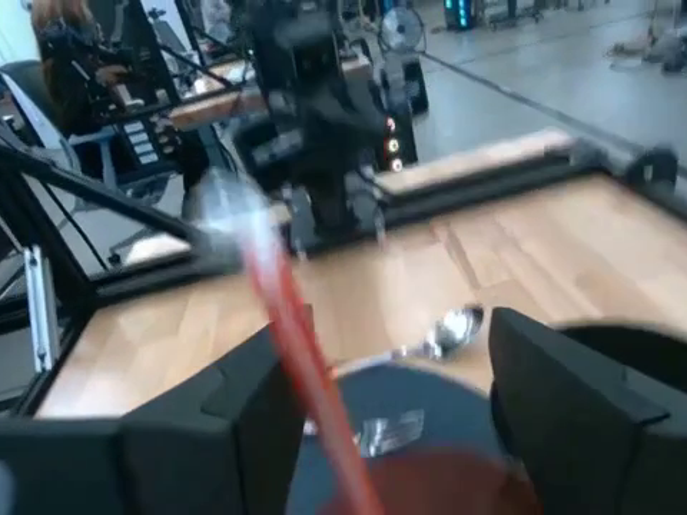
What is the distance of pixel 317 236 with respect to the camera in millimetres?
605

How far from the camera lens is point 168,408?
62 mm

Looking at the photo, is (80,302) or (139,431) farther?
(80,302)

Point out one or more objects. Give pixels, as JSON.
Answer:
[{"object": "straw", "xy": [311, 374]}, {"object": "spoon", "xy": [445, 332]}]

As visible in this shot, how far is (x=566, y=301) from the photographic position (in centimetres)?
46.9

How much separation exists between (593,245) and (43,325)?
0.644 m

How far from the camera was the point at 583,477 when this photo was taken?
0.233ft

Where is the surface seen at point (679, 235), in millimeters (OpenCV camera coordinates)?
(383, -25, 506)

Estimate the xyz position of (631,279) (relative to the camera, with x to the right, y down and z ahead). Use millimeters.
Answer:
(305, 23, 472)

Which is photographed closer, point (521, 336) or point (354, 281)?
point (521, 336)

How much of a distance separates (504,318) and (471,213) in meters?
0.571

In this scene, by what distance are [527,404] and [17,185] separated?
1.937ft

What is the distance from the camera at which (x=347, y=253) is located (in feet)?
2.067

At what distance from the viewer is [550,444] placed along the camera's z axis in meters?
0.080

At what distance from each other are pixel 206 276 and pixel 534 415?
61.9cm

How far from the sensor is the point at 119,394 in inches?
20.17

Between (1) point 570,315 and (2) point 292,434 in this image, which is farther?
(1) point 570,315

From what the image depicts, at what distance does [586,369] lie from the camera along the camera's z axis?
0.072 metres
